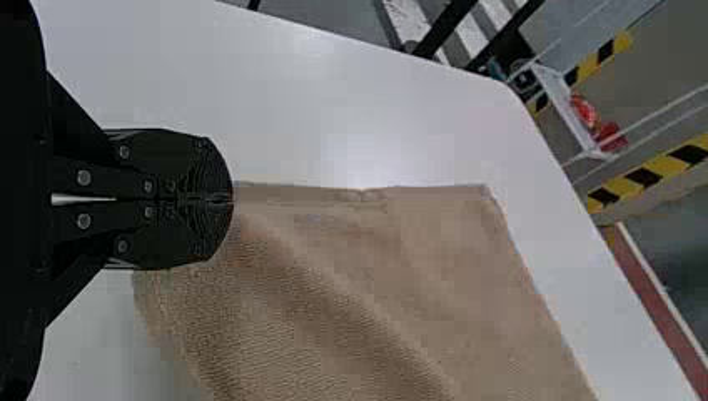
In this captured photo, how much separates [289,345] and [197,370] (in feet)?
0.152

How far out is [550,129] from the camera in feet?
6.705

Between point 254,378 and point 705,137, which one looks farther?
point 705,137

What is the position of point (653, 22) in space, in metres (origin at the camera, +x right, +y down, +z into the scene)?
(1.381, -0.814, 1.652)

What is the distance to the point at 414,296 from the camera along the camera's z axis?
0.259 metres

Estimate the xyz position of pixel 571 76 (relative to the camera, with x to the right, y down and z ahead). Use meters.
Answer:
(1.181, -0.667, 1.945)

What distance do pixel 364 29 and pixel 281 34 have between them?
2008 mm

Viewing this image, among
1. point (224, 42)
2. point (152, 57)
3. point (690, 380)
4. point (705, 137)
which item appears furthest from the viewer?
point (690, 380)

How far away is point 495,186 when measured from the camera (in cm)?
39.6

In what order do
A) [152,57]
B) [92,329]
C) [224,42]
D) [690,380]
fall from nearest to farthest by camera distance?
1. [92,329]
2. [152,57]
3. [224,42]
4. [690,380]

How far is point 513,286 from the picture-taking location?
12.46 inches

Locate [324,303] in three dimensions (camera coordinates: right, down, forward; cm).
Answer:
(-1.7, 6.2, 21.4)

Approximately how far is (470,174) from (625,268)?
2.509 meters

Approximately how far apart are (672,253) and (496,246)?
3.433m

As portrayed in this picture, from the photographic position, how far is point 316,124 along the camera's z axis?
30.8cm

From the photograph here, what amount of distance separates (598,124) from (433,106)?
164.5 cm

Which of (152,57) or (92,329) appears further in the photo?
(152,57)

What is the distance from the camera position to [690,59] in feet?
5.067

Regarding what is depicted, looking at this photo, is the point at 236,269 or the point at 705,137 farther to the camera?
the point at 705,137

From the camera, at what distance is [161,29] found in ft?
0.908

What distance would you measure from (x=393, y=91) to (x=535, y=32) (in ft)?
7.197

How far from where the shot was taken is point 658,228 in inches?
114.54

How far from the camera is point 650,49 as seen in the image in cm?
165.9
